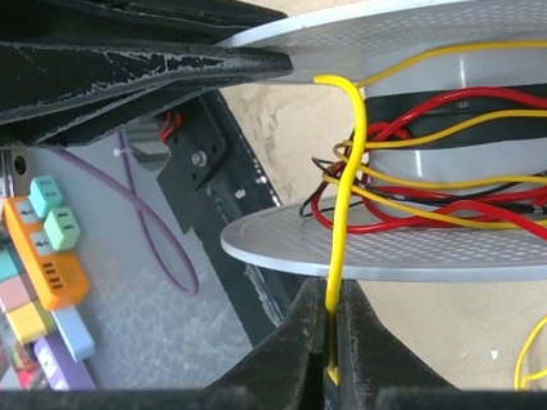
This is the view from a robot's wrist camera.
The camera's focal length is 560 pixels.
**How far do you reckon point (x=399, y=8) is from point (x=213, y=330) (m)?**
0.452

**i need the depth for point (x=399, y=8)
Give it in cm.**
12.6

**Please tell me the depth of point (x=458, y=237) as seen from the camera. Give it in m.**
0.163

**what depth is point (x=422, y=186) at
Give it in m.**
0.178

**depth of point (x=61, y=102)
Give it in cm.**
13.6

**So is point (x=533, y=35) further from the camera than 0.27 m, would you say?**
Nope.

